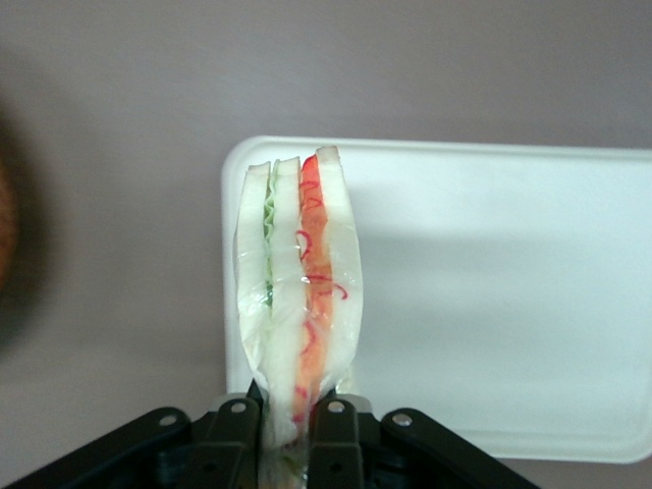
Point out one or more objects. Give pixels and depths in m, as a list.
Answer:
- sandwich (300, 285): 0.149 m

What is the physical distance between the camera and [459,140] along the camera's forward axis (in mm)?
302

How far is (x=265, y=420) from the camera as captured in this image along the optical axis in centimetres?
12.6

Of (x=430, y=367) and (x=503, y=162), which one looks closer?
(x=503, y=162)

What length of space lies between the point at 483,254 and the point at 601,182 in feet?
0.344

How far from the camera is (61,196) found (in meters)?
0.315

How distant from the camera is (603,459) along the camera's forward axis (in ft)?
1.163

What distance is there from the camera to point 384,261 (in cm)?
32.1

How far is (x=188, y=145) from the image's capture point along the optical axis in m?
0.307

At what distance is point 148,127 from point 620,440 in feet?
1.580

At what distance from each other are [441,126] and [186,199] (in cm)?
20.7

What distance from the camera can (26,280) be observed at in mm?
329

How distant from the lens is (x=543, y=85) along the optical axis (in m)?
0.293

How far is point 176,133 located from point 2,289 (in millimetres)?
200

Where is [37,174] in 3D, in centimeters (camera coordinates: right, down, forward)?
(-23.2, -6.0, 31.2)

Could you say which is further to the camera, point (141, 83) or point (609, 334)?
point (609, 334)

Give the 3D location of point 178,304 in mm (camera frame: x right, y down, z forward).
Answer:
(-127, 46, 334)

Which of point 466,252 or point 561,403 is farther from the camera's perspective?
point 561,403
